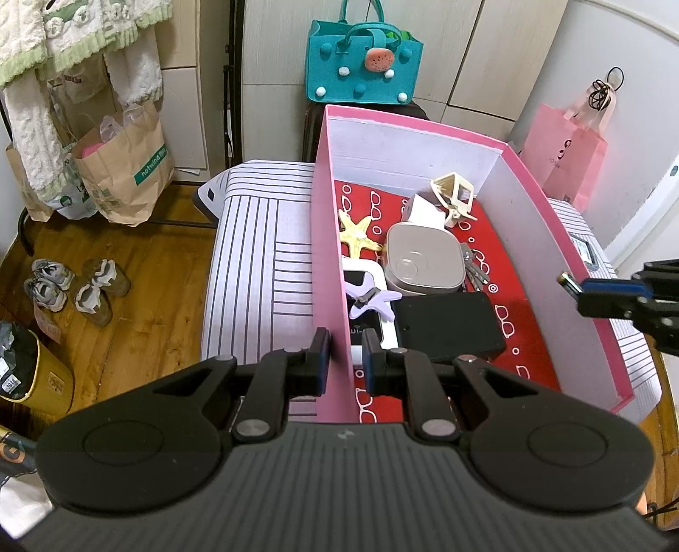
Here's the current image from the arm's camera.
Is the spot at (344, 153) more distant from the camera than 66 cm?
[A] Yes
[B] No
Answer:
[B]
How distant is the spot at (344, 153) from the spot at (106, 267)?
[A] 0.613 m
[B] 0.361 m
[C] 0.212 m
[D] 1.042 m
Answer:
[D]
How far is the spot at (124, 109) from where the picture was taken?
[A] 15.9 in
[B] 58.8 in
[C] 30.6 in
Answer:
[C]
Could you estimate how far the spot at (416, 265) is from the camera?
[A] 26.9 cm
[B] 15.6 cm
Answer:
[A]
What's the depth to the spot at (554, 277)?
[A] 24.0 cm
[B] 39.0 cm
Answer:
[A]
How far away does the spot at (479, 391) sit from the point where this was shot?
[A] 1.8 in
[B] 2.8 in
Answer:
[B]
